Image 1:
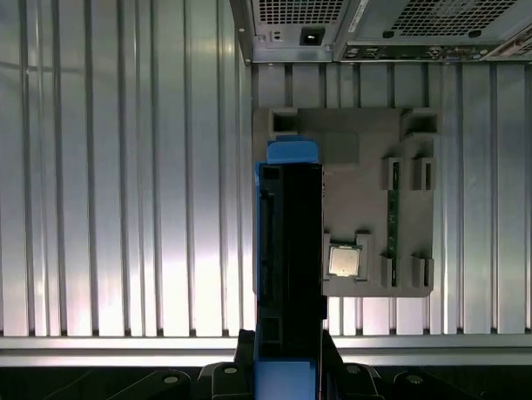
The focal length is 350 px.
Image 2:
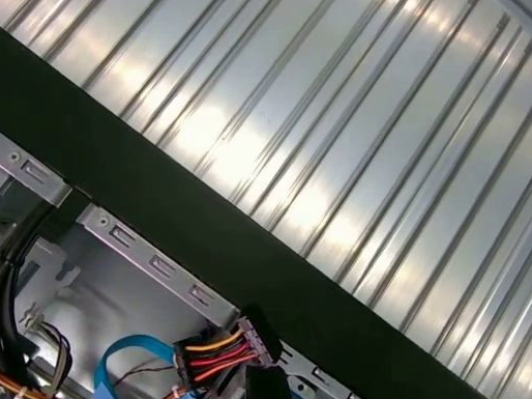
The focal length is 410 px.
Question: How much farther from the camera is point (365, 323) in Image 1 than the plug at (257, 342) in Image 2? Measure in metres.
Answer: 0.235 m

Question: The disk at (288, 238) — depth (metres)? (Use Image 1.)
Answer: approximately 0.122 m

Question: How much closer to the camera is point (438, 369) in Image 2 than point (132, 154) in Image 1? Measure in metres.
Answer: 0.207 m

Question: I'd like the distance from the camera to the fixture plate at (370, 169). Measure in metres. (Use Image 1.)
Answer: approximately 0.396 m

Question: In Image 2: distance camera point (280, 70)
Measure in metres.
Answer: approximately 0.395 m

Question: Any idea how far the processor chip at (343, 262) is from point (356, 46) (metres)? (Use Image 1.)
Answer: approximately 0.228 m

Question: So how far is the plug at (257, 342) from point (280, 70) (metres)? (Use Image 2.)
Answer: approximately 0.290 m

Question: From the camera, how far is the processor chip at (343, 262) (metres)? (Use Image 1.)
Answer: approximately 0.385 m

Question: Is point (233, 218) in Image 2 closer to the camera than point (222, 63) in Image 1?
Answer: yes

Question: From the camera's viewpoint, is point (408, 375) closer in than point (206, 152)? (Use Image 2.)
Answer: yes

